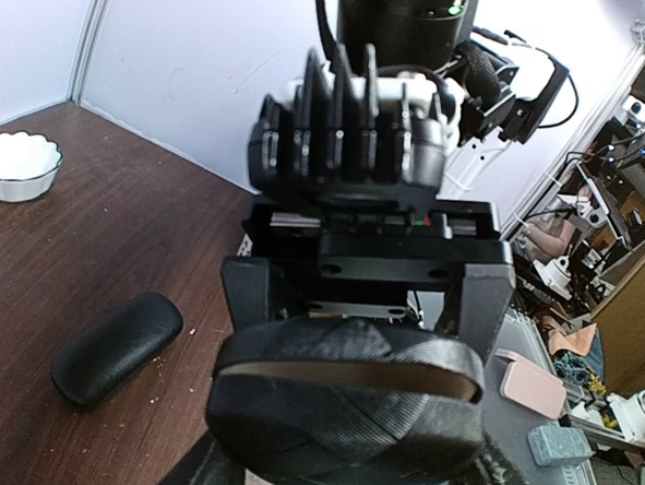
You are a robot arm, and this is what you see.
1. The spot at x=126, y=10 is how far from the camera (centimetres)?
60
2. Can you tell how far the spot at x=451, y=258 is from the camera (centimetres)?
12
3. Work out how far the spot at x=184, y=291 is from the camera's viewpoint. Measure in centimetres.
44
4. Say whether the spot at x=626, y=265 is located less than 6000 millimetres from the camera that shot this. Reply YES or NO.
YES
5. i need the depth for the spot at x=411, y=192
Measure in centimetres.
6
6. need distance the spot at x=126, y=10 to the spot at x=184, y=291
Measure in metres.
0.63
